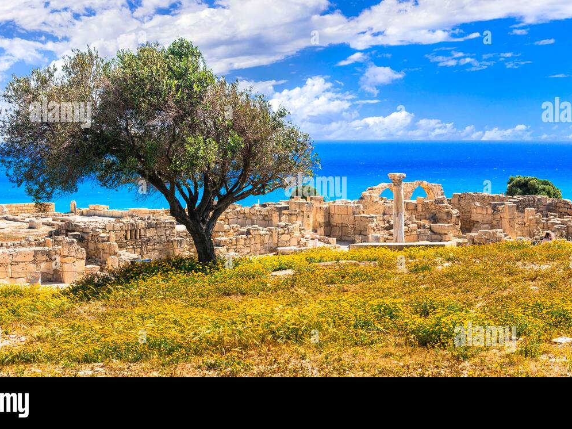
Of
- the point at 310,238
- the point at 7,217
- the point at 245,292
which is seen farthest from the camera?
the point at 7,217

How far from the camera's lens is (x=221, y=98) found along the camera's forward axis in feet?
55.5

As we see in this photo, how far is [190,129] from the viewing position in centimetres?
1598

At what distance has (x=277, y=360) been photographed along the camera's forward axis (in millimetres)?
8579

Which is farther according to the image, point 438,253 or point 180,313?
point 438,253

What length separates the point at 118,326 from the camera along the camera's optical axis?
11.1 meters

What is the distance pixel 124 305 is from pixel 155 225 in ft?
42.9

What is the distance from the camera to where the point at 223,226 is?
98.7 feet

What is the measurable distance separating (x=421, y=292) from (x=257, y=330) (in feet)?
13.7

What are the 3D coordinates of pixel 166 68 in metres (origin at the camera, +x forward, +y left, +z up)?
(15.66, 3.13, 3.82)

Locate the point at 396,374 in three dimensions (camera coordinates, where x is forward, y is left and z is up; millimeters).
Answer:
(7714, -1455, -2103)

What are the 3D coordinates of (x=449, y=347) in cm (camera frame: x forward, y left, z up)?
(879, -246, -201)

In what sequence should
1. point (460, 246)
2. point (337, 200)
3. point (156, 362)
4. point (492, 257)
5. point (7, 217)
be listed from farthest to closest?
1. point (7, 217)
2. point (337, 200)
3. point (460, 246)
4. point (492, 257)
5. point (156, 362)

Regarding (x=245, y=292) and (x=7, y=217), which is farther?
(x=7, y=217)

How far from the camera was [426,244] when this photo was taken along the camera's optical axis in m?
21.4

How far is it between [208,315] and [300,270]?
5.23 meters

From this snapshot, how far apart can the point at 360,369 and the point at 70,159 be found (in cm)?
1046

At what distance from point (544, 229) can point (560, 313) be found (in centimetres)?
2460

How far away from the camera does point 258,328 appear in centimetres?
1011

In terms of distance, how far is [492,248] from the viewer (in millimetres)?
18365

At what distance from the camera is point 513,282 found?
13370 mm

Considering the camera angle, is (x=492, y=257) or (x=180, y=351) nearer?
(x=180, y=351)

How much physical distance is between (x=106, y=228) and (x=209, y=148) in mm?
11637
